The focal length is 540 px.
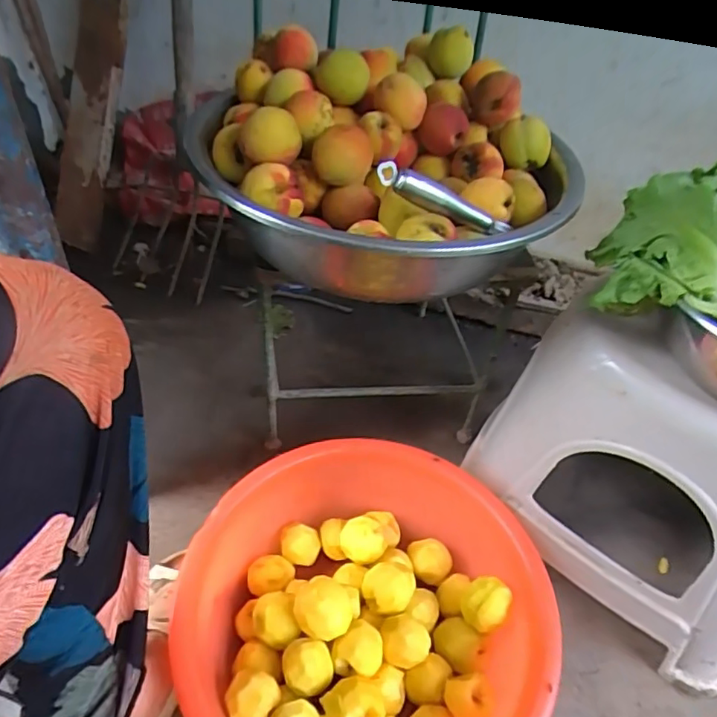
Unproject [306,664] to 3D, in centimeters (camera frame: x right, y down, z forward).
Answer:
(-4.8, 28.1, 49.9)

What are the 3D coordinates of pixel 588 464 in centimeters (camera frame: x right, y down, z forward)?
(34.1, 15.7, 80.5)

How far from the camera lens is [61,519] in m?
0.287

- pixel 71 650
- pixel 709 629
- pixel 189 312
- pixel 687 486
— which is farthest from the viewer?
pixel 189 312

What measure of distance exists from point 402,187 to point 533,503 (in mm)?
385

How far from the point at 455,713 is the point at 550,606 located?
135 mm

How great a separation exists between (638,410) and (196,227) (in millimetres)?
798

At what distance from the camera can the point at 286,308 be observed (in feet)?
3.204

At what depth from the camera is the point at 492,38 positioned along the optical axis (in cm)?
77.5

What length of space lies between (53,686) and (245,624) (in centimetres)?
22.1

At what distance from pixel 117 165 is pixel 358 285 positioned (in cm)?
81.6

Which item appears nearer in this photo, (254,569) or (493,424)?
(254,569)

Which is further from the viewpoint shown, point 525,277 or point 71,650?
point 525,277

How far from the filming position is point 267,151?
0.478 meters

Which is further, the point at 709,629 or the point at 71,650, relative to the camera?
the point at 709,629

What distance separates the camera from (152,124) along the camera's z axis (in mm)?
1059

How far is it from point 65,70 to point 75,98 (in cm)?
9.3

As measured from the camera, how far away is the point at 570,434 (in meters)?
0.540

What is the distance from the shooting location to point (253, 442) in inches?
29.91

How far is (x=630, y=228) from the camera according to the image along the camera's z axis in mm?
489

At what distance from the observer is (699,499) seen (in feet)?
1.600

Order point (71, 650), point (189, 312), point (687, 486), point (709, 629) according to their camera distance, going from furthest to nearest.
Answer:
point (189, 312) → point (709, 629) → point (687, 486) → point (71, 650)

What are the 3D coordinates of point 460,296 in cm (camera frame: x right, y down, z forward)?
(18.3, -11.1, 97.0)
